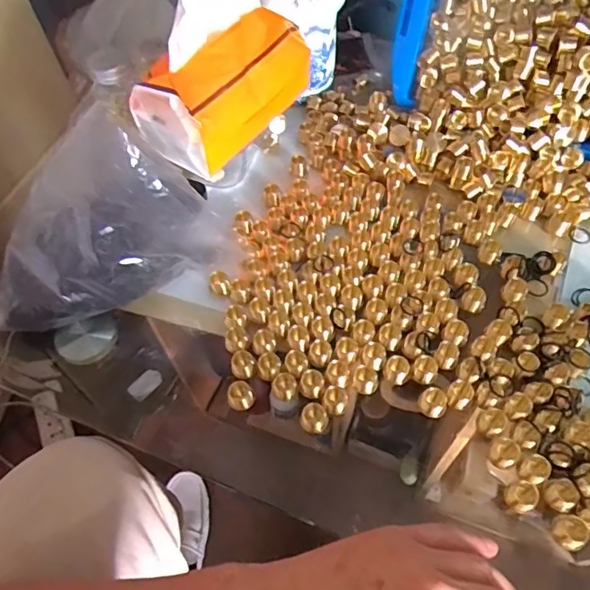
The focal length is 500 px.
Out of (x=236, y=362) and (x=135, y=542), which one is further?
(x=236, y=362)

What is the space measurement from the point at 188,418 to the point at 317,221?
1.783 ft

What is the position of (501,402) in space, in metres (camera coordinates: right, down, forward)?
(0.158, 0.083, 0.383)

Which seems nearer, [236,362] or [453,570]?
[453,570]

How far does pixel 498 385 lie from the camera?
0.392m

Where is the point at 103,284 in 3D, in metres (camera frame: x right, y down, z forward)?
(-0.153, -0.009, 0.397)

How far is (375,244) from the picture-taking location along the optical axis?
467mm

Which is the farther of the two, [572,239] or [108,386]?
[108,386]

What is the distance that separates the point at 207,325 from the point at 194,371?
0.410 m

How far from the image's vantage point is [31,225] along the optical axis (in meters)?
0.403

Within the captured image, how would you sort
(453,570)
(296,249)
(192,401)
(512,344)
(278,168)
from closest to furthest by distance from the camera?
(453,570)
(512,344)
(296,249)
(278,168)
(192,401)

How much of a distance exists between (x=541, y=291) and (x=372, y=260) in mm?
152

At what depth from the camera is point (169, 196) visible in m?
0.341

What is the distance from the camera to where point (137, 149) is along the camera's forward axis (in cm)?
32.0

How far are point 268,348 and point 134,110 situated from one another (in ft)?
0.791

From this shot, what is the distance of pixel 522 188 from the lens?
495 millimetres

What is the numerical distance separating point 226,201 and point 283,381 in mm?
226

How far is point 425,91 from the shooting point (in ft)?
1.766

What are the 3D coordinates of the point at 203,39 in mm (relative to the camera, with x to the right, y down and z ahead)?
(-76, -210, 409)

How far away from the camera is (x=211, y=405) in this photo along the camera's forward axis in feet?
2.902

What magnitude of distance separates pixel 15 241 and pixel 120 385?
0.596 meters

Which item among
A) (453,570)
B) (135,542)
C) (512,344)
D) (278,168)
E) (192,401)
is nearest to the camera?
(453,570)

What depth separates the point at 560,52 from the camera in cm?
48.8
